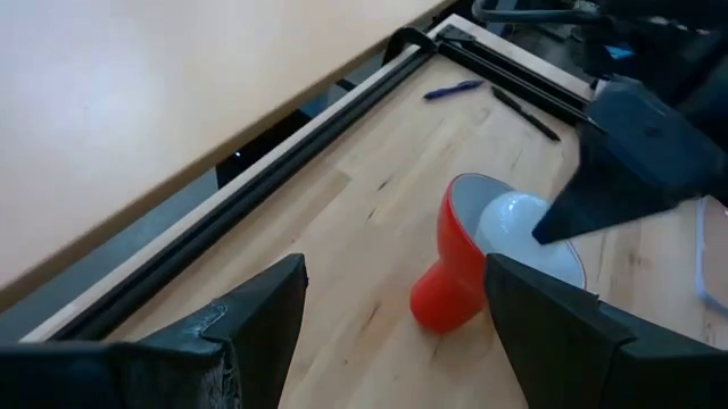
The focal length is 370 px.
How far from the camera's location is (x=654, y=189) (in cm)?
15.9

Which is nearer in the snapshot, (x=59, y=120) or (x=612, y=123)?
(x=612, y=123)

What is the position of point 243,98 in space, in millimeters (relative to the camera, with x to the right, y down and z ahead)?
(-156, -140, 467)

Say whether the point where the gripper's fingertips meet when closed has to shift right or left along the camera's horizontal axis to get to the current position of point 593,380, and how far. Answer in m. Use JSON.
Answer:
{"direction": "right", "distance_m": 0.030}

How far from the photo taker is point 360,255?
0.385 m

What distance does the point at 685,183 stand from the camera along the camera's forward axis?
0.145 metres

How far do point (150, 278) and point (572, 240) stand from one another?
0.475 m

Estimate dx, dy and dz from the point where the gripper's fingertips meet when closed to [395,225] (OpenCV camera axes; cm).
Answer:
(2.2, 0.0, 30.9)

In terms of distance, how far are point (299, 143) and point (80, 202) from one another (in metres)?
0.222

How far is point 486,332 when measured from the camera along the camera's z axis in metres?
0.365

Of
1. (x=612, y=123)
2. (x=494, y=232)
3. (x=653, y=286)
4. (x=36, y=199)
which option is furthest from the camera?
(x=653, y=286)

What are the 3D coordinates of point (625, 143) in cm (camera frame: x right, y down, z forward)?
(11.1, -2.8, 15.7)

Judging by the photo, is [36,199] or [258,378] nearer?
[258,378]

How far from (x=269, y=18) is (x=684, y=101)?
1.883 ft

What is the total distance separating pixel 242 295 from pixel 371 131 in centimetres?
44.8

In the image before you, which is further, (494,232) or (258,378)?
(494,232)

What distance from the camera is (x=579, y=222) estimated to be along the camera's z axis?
0.211 m

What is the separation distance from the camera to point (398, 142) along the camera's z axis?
503 mm

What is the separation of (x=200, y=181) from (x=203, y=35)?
0.850 ft

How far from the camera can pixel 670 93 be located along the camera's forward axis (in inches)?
7.60

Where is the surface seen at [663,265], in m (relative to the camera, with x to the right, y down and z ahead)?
(0.390, 0.075, 0.478)

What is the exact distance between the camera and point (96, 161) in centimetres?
36.6

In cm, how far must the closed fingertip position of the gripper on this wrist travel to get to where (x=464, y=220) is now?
17.9

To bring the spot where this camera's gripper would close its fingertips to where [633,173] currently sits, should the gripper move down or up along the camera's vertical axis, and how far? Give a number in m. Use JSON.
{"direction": "up", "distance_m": 0.035}

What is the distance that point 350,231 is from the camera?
40.0 centimetres

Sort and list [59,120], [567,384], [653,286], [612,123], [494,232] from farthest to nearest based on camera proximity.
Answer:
[653,286] → [59,120] → [494,232] → [612,123] → [567,384]

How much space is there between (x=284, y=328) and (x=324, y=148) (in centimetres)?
39.2
